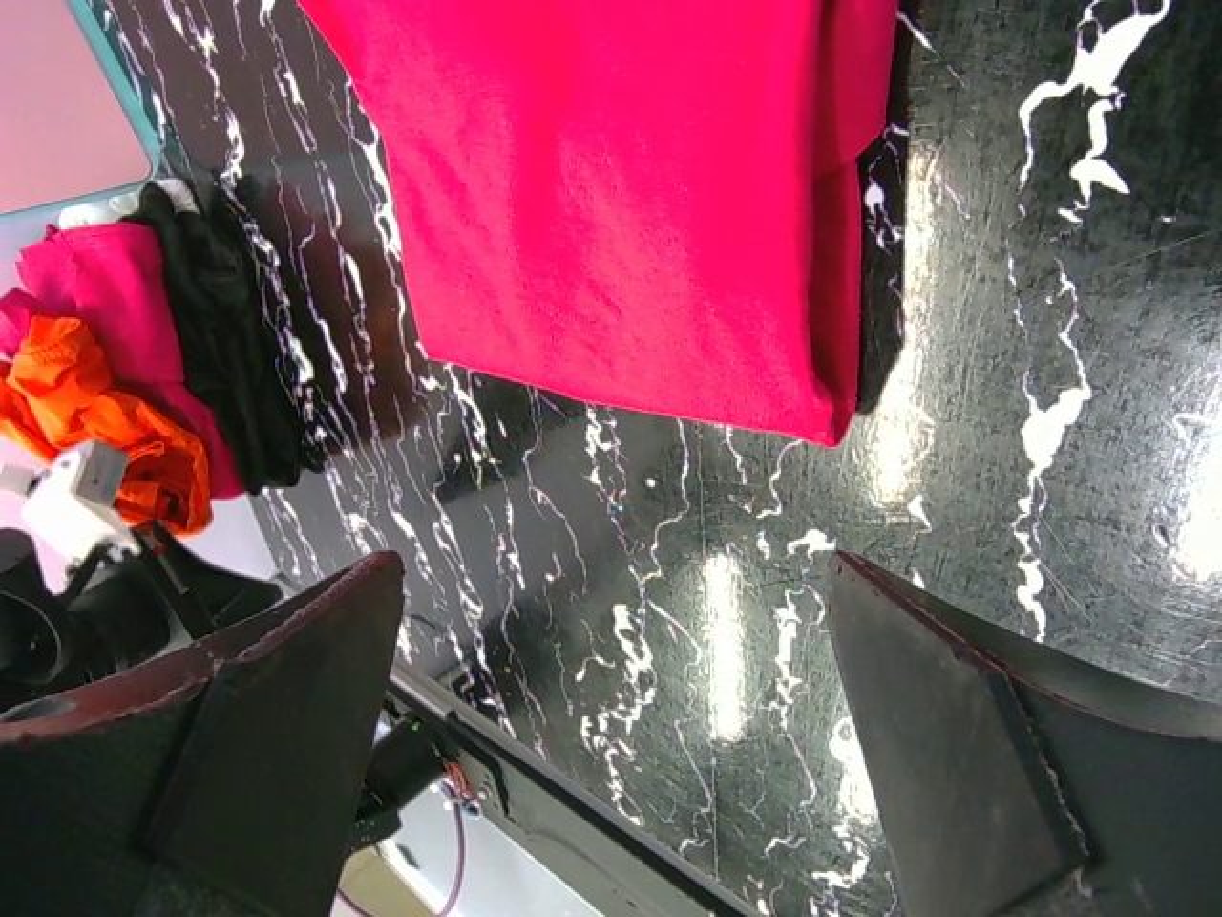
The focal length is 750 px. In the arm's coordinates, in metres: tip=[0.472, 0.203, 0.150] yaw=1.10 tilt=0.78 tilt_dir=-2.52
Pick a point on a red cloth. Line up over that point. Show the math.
Red cloth: at (625, 176)
Going straight down, the gripper lands at: (898, 357)
Error right in the picture ≈ -0.080 m
Error up in the picture ≈ 0.052 m
Picture right, in the arm's axes = (cos(yaw), sin(yaw)) = (cos(1.10), sin(1.10)) = (0.454, 0.891)
Picture up, in the arm's axes = (-sin(yaw), cos(yaw)) = (-0.891, 0.454)
Move = error right × picture right + error up × picture up = -0.080 × (0.454, 0.891) + 0.052 × (-0.891, 0.454) = (-0.083, -0.048) m
Goal = tip + move = (0.472, 0.203) + (-0.083, -0.048) = (0.389, 0.155) m
Length of the move = √((-0.083)² + (-0.048)²) = 0.096 m
Lined up before moving (within 0.02 m)? 0.096 ≥ 0.02, so no
